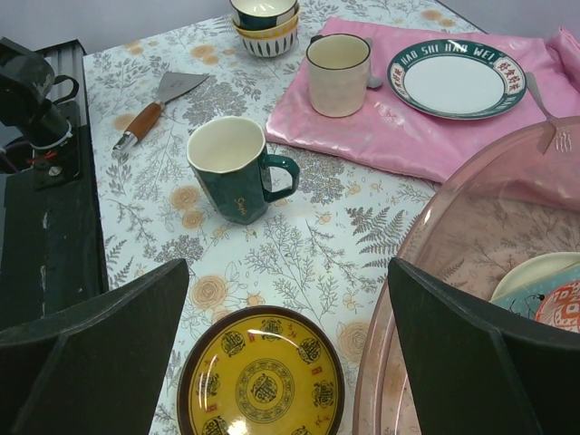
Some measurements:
What's the cream mug at (339, 56)'s width? In centimeters, please. Just the number.
8.4
Would the dark green mug at (230, 160) go between two walls 6 cm apart?
No.
Which is nearer to the camera, would you say: the white dark-rimmed plate at (456, 79) or the yellow dark-rimmed plate at (263, 373)?
yellow dark-rimmed plate
